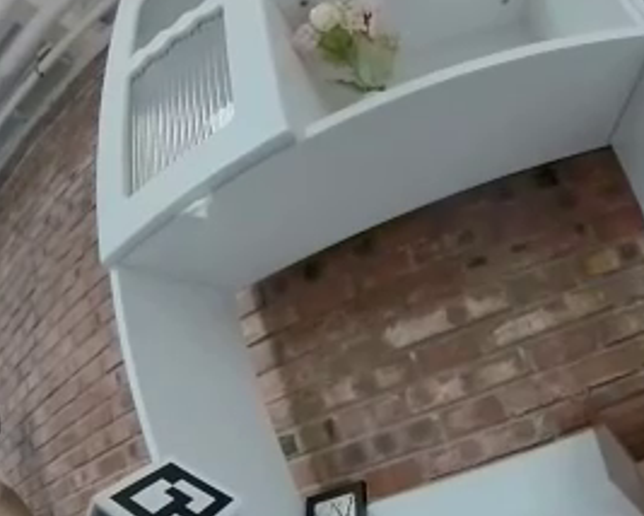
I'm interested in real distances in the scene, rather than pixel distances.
Checking: how far is the point at (x=611, y=283) from the point at (x=457, y=423)?

About 36.6 cm, straight-line.

The point at (x=609, y=432) and the point at (x=191, y=227): distance?

About 57.4 cm apart.

Please report how much more distance separates the camera from the point at (x=500, y=266) than from the point at (x=191, y=227).

Looks like 7.7 cm.

What distance is the point at (x=457, y=423) from the camera at?

The depth is 53.6 cm.

I need to know which is nearer the camera, the point at (x=609, y=432) or the point at (x=611, y=283).

The point at (x=609, y=432) is closer.

